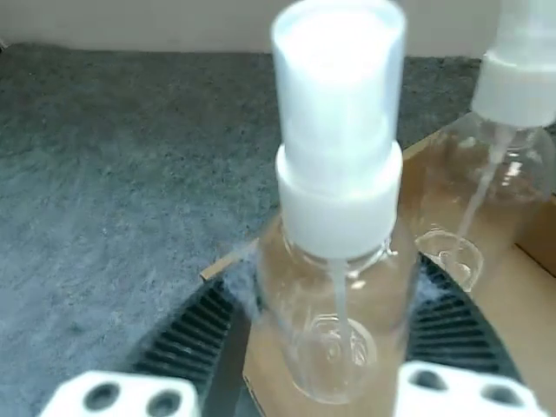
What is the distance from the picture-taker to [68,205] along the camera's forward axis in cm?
28.7

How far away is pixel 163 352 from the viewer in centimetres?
9.1

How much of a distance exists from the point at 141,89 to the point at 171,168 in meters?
0.116

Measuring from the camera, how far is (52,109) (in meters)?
0.368

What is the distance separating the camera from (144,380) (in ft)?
0.262

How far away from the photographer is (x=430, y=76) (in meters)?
0.302

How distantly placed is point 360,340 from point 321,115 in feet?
0.236

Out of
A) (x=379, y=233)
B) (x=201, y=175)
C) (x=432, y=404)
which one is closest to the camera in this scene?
(x=432, y=404)

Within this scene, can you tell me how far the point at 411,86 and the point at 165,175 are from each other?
19.8 centimetres

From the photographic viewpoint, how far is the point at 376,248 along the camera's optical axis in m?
0.095

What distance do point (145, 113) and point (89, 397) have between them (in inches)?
11.77

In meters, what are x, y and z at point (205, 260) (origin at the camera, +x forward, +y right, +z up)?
(0.238, -0.044, -0.032)

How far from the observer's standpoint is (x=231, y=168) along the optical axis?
0.922ft

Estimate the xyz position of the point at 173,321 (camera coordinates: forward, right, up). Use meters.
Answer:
(0.100, -0.027, -0.029)

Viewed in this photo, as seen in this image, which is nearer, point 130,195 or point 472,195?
point 472,195

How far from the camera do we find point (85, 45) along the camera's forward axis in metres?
0.394

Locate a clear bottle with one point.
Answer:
[334, 287]

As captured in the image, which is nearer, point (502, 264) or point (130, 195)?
point (502, 264)
